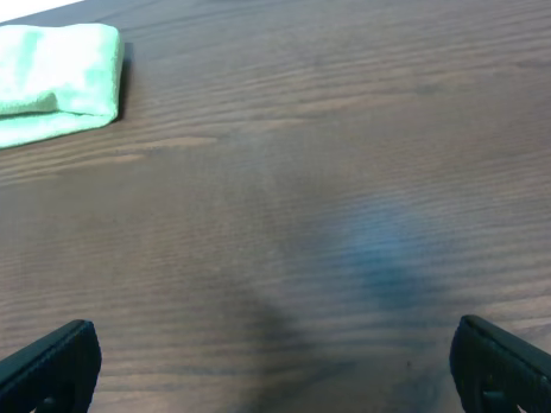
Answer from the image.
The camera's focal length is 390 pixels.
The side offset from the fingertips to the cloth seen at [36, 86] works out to 8.2 inches to the left.
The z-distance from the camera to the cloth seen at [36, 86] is 13.5 inches.
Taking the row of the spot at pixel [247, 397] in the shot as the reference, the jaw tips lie above it.
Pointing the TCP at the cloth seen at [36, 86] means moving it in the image up.
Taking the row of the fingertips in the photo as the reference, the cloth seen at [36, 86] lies above it.
